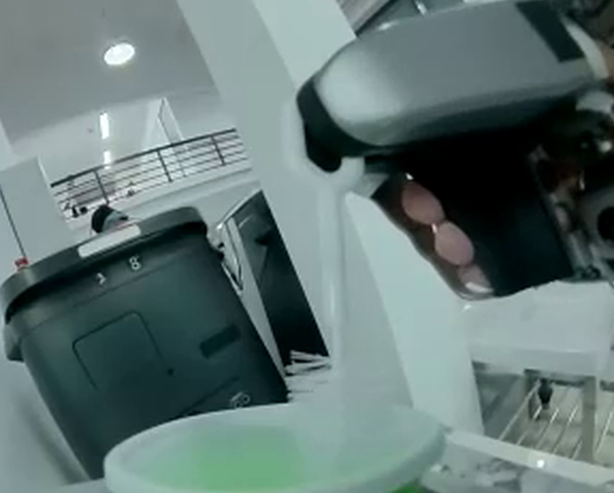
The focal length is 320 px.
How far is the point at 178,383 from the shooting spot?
62.4 centimetres

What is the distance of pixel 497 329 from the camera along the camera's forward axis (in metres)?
0.715

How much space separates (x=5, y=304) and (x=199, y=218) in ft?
1.498

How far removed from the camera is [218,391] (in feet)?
2.207

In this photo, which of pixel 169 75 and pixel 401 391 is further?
pixel 169 75

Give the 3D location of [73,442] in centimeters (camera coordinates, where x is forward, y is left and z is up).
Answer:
(50.8, 51.3, -40.7)

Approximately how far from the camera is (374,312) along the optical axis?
0.562 m

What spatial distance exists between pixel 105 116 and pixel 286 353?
502.5 cm

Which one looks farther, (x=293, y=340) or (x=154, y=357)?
(x=293, y=340)

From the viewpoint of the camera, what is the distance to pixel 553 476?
27.5cm

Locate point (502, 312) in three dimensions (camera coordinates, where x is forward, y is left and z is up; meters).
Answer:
(0.788, -0.524, -0.156)

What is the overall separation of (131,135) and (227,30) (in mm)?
5042

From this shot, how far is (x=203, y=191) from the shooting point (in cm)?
514.4

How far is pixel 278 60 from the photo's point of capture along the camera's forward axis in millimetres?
529

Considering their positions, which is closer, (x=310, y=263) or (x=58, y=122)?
(x=310, y=263)

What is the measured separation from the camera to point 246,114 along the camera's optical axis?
66.4cm

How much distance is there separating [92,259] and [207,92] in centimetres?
543.3

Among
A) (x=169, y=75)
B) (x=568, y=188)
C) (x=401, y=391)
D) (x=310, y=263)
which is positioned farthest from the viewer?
(x=169, y=75)

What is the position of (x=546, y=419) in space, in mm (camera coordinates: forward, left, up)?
(986, -958, -615)

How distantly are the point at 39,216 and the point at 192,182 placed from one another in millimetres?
3813

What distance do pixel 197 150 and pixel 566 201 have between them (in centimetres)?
586.8

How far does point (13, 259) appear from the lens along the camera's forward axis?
118.3 centimetres

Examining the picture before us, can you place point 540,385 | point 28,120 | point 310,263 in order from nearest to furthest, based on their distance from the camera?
point 310,263
point 540,385
point 28,120
